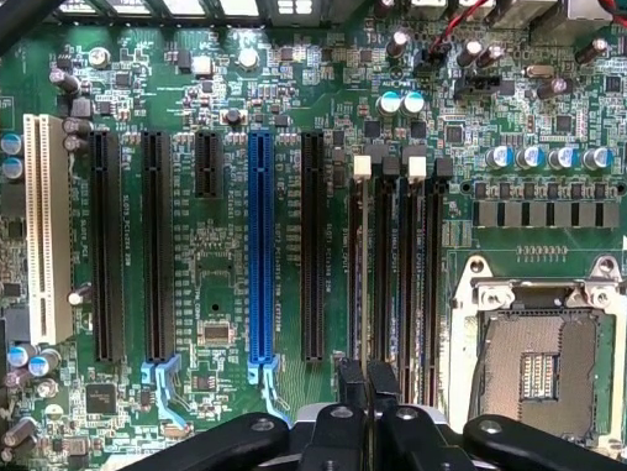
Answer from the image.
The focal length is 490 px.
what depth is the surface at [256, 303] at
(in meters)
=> 0.192 meters or so.
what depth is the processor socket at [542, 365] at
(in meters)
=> 0.201 meters or so.
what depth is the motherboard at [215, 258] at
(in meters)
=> 0.199 meters or so.
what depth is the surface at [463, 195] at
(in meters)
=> 0.199 meters or so.
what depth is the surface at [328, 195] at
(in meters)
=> 0.197 meters or so.
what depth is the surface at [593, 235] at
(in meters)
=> 0.200 meters or so.
